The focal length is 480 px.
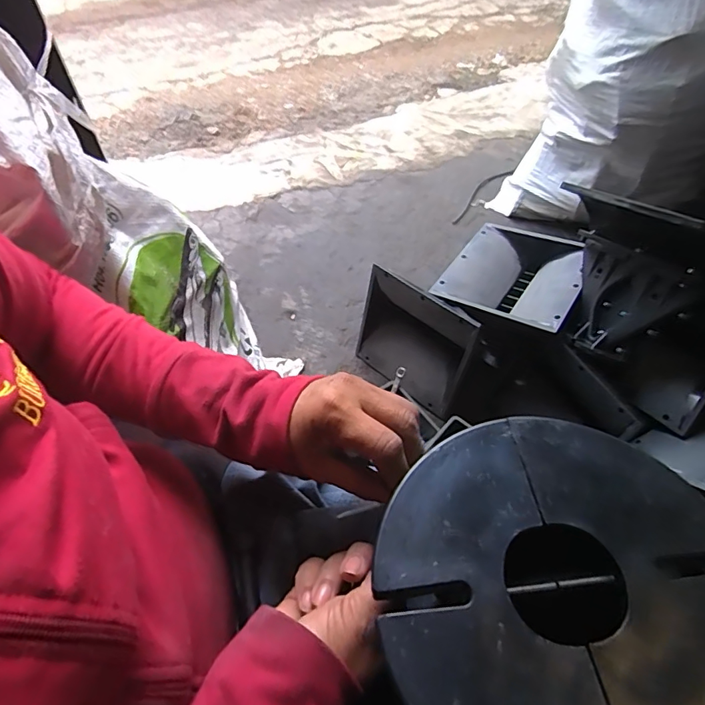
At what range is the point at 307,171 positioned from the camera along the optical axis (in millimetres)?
1501

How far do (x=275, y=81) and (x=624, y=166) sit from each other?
174.1cm

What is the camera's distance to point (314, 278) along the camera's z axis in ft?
3.885

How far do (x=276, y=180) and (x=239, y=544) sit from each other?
1366 millimetres

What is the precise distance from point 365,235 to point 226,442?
1.051 metres

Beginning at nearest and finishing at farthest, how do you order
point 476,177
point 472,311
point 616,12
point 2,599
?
point 2,599
point 472,311
point 616,12
point 476,177

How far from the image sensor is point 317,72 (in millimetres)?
2320

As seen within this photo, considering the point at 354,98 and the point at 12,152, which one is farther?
the point at 354,98

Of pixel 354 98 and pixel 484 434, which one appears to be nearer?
pixel 484 434

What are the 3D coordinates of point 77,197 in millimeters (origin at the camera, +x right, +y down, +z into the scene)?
(-242, -137, 422)

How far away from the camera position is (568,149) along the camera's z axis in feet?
3.905

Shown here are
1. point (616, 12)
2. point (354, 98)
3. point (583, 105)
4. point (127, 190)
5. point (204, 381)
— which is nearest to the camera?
point (204, 381)

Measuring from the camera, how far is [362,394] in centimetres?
30.5

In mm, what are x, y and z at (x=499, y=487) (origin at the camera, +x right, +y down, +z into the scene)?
(52, 48, 171)

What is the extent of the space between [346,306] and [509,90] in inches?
58.98

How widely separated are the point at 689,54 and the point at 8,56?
1137mm

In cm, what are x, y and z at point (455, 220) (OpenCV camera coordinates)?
(29.0, -37.0, 134.5)

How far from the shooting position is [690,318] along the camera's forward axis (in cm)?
69.1

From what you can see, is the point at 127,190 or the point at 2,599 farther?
the point at 127,190

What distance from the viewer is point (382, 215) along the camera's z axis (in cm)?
135.8

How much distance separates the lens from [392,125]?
1.769 metres

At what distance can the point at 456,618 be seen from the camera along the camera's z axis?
146mm

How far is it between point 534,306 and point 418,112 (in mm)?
1393
